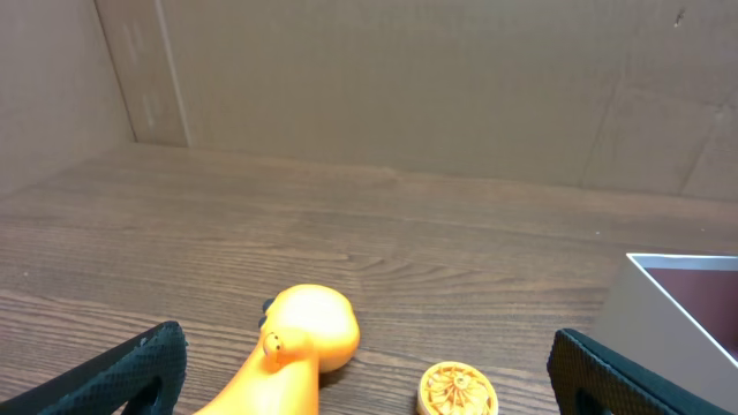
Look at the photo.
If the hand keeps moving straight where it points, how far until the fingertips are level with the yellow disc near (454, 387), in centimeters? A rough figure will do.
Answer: approx. 10 centimeters
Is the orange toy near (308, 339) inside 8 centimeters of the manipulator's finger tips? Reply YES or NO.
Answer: NO
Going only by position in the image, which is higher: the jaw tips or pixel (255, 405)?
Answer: the jaw tips
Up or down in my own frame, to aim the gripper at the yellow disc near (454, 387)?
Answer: down
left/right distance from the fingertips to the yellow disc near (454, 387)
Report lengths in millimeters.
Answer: 56 millimeters to the right
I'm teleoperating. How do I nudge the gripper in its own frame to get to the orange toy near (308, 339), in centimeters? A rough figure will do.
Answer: 4 centimeters to the left / 10 centimeters down / 10 centimeters forward
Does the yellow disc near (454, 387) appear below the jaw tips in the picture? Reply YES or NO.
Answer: YES
